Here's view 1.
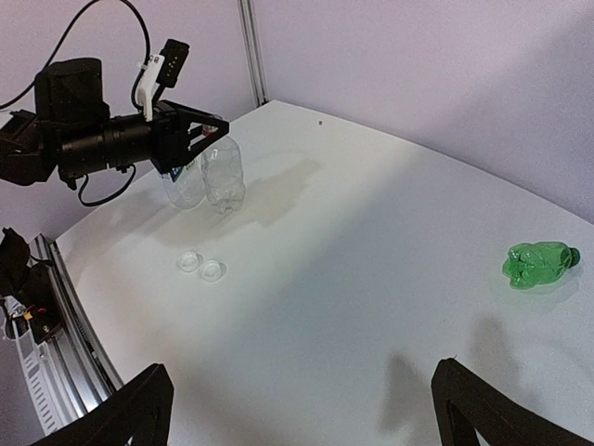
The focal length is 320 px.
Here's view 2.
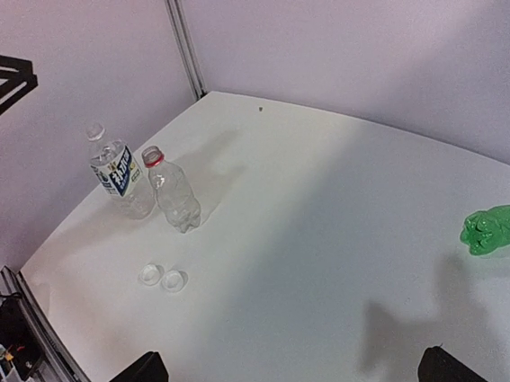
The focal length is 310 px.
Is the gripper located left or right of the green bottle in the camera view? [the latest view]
Left.
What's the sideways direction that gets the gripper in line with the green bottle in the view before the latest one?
Right.
